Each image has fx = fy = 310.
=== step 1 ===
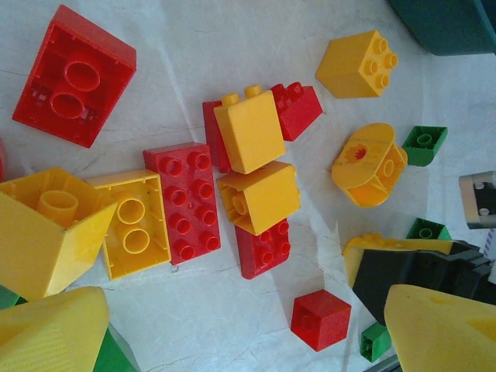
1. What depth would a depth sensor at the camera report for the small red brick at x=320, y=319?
240mm
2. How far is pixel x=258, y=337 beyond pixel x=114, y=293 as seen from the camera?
75mm
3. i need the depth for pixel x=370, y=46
198mm
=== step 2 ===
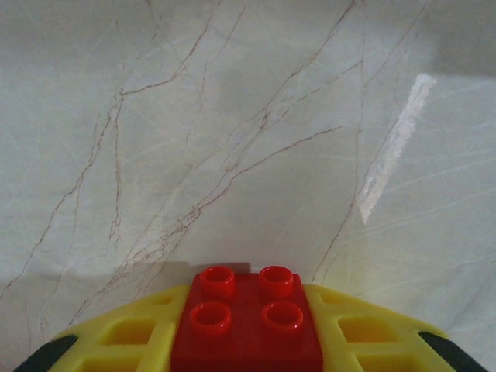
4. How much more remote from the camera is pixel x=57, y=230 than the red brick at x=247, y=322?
23mm
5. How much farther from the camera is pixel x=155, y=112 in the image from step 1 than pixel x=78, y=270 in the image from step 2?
69mm
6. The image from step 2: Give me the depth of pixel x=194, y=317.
68mm
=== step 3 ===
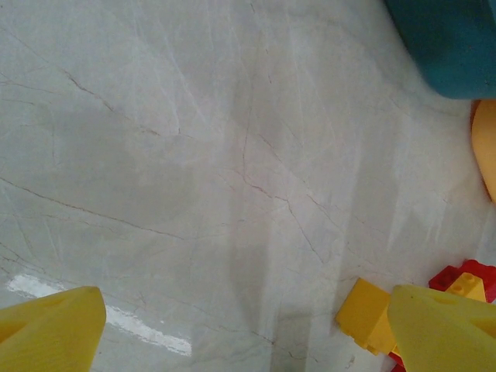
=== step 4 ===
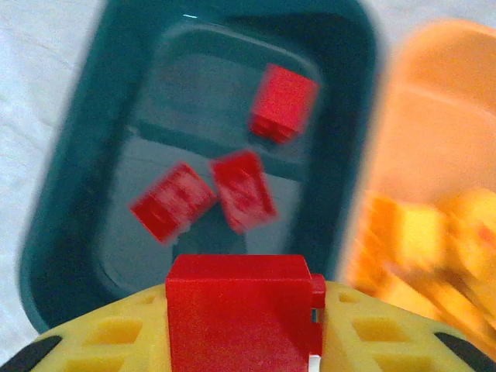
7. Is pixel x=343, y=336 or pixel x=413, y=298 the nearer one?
pixel x=343, y=336
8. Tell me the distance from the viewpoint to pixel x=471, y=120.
254mm
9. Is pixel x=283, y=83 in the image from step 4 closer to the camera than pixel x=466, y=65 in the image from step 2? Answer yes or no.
no
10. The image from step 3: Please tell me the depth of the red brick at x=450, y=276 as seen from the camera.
283mm
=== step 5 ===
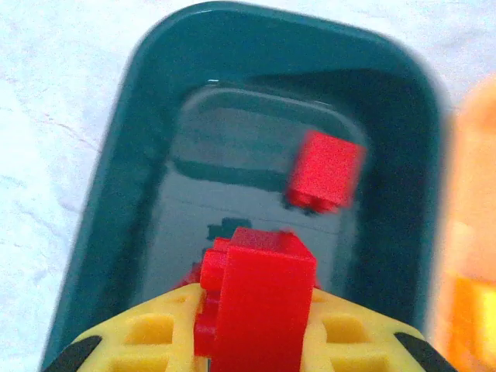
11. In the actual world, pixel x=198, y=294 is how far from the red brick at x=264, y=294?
25mm
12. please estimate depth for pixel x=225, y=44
180mm
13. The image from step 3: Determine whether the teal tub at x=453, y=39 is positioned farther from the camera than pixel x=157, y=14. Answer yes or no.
yes
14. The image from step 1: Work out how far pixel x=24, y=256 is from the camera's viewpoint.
109mm
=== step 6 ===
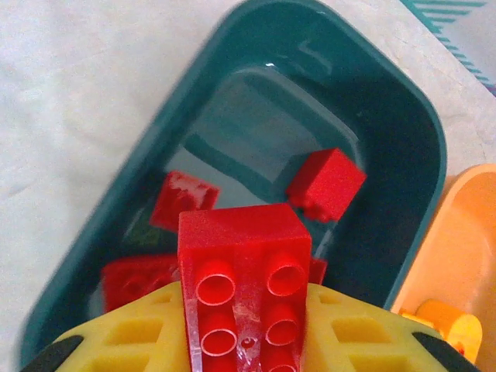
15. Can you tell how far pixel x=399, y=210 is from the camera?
199mm
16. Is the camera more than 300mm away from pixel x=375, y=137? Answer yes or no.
no
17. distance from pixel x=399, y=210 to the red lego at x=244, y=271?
166mm
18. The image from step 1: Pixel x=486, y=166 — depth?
467mm
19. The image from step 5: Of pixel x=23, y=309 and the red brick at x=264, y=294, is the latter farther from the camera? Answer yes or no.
no
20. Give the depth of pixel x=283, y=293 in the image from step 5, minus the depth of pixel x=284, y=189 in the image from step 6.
-160mm
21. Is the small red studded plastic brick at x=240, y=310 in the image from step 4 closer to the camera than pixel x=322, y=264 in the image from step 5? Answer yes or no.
yes
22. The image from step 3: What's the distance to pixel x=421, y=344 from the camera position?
77mm
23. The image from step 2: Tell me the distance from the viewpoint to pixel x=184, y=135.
82mm
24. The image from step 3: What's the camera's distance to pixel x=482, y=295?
271mm
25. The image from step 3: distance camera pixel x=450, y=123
259mm
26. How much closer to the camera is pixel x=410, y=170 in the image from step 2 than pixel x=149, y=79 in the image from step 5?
84mm
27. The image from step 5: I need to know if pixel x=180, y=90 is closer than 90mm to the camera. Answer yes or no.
no
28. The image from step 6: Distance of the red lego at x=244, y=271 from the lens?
69mm
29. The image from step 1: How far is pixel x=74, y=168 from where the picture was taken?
148mm
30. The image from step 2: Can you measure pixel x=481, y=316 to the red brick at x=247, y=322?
73mm
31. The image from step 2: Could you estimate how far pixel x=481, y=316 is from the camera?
90mm
